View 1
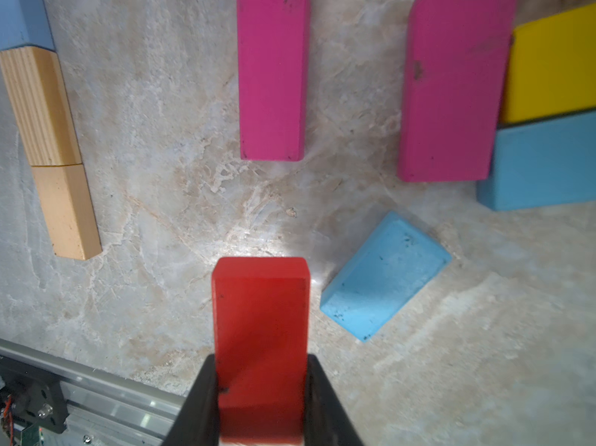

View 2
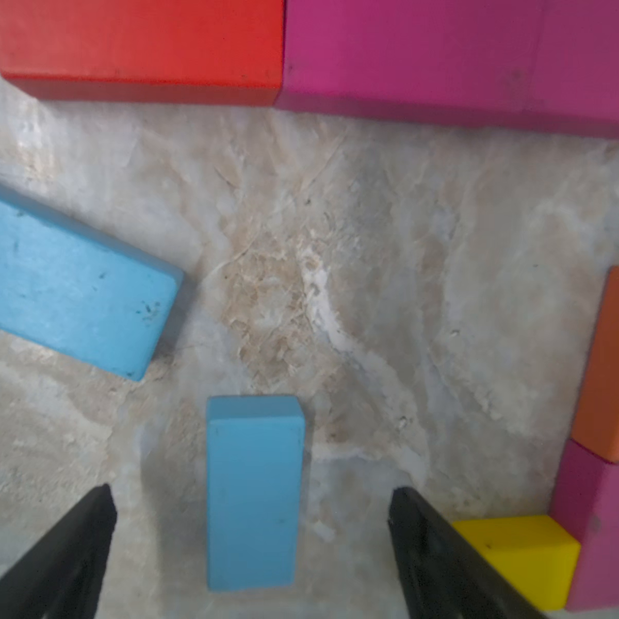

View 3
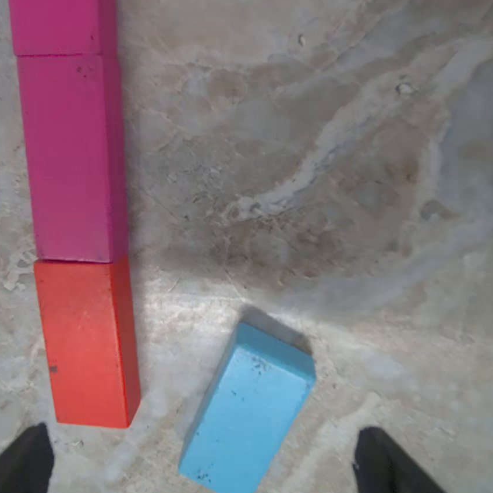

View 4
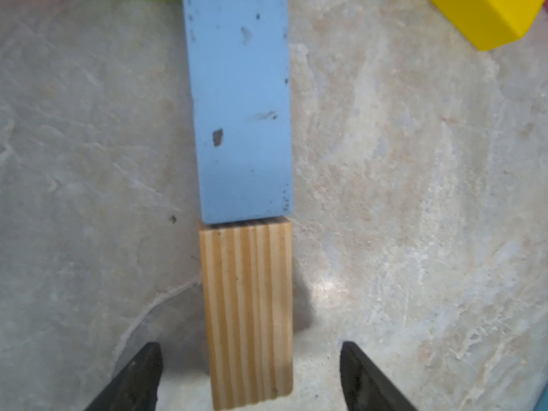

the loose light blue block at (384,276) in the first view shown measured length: 2.3 in
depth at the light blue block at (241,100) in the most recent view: 2.9 in
